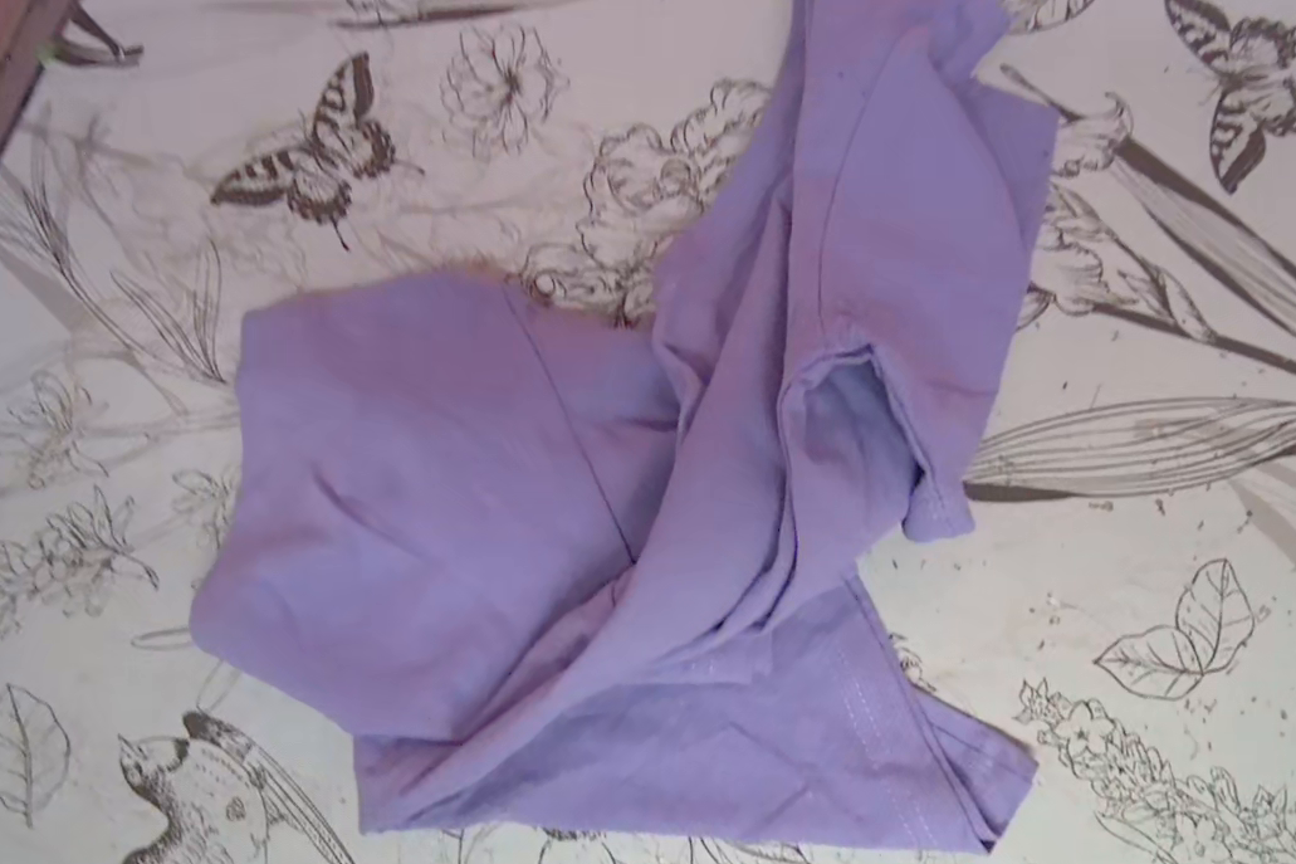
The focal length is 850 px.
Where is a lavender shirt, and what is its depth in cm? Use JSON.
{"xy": [557, 518], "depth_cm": 30.1}
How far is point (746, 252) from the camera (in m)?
0.34
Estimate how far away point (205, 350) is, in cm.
35.5
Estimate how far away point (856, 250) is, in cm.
32.3
